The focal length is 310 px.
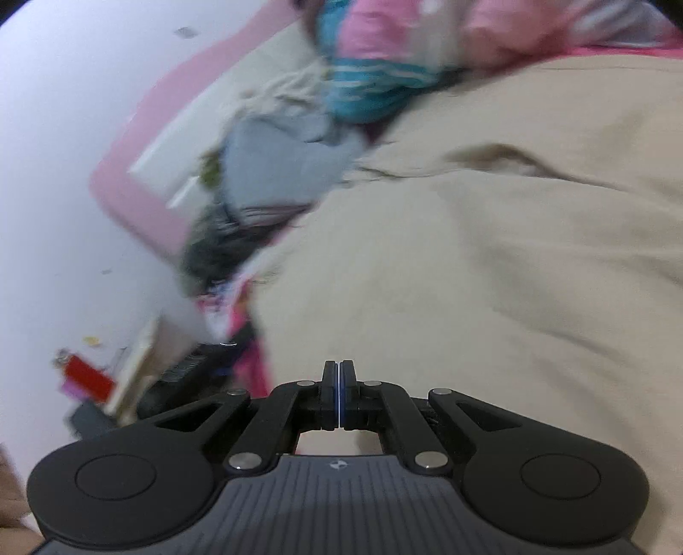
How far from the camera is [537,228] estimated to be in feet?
0.513

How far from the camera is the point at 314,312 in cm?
28.5

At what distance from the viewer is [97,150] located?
30.25 inches

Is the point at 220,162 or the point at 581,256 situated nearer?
the point at 581,256

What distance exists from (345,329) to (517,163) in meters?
0.176

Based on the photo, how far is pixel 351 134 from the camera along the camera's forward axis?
0.501 metres

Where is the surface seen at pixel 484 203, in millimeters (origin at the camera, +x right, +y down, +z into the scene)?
(98, -60, 194)

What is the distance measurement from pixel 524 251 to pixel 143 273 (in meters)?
1.085

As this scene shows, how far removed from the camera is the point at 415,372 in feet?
0.566

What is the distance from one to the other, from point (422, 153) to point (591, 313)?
26.2cm

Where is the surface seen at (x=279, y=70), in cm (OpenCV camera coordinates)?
(-21.0, -79.1, 92.5)

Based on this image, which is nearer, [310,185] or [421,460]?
[421,460]

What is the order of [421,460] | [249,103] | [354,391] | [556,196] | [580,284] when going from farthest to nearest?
1. [249,103]
2. [556,196]
3. [580,284]
4. [354,391]
5. [421,460]

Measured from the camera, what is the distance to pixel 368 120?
1.579 ft

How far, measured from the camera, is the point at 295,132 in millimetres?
571

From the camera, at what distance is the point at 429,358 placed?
171 mm

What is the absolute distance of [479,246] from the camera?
187 millimetres

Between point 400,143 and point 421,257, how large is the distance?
23.5 cm

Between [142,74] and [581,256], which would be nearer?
[581,256]

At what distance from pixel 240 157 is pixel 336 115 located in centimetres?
19.0

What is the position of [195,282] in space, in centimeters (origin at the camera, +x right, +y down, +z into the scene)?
(-34.8, -2.4, 72.5)

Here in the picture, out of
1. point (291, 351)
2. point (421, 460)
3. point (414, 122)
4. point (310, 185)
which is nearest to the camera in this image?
point (421, 460)

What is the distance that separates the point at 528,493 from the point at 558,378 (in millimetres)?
91
